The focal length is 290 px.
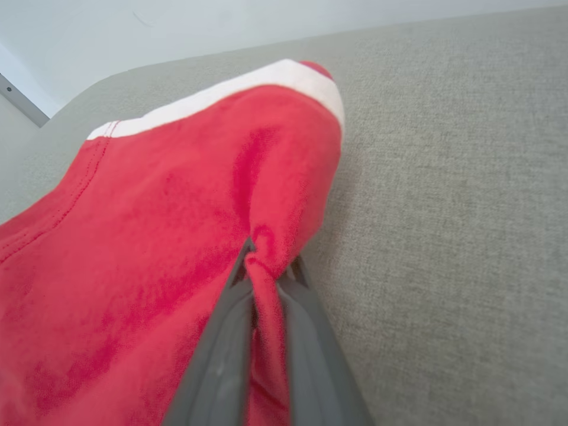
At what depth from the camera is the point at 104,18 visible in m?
0.48

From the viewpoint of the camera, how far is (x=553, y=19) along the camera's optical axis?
0.17 meters

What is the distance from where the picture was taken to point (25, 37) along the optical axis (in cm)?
59.2

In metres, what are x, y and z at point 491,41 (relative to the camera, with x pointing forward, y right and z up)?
(0.167, 0.122, 0.101)

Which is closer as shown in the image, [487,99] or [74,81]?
[487,99]

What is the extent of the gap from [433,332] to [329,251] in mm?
42

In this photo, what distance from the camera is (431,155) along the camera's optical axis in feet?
0.41

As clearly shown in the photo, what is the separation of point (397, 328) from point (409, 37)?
0.19m

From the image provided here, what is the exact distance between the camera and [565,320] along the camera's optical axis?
3.22 inches

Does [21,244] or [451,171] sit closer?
[451,171]

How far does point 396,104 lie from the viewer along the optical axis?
14.9 centimetres

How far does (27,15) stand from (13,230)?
0.64m

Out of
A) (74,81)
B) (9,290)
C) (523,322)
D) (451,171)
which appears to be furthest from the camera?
(74,81)

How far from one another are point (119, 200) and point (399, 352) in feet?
0.53

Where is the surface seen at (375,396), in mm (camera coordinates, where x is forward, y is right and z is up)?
(83, 26, -53)

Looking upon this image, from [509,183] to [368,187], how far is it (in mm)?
51

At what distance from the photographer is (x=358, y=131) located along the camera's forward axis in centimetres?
14.3

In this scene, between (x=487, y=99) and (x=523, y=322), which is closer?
(x=523, y=322)

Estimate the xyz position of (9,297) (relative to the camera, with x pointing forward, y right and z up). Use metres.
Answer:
(0.144, -0.144, -0.045)

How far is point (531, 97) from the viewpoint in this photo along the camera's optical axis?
13.2 centimetres

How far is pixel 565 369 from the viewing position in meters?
0.08

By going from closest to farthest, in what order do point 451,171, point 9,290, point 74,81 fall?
point 451,171, point 9,290, point 74,81
